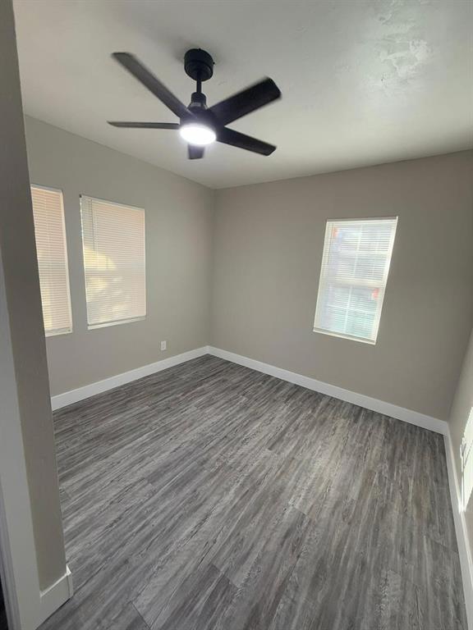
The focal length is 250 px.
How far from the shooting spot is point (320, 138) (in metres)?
2.13

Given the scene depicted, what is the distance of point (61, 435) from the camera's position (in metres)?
2.24

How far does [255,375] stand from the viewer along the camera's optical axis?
3.68 meters

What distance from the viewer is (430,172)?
239 centimetres

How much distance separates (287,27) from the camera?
3.77ft

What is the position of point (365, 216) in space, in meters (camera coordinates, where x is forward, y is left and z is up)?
(2.76, -1.40, 1.07)

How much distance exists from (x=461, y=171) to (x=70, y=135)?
3.54 m

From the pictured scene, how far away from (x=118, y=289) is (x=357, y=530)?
3.03 meters

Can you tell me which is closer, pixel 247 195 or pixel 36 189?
pixel 36 189

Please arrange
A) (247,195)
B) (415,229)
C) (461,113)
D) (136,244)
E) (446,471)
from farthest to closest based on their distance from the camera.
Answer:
(247,195), (136,244), (415,229), (446,471), (461,113)

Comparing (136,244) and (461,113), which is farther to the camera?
(136,244)

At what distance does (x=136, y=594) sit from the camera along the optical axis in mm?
1204

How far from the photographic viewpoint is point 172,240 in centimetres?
344

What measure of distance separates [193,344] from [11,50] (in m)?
3.59

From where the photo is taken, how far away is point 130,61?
3.81 feet

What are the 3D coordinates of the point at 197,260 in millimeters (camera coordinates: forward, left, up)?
(3869, 593, 831)

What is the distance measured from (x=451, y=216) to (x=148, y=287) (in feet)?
10.8

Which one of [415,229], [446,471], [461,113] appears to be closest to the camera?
[461,113]

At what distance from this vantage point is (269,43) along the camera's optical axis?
1.25 m

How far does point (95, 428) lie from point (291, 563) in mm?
1880

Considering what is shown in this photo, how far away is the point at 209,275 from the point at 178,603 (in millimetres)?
3577

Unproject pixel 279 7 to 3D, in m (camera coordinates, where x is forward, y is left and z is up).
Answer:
(1.06, -0.18, 1.28)

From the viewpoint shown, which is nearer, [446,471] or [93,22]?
[93,22]
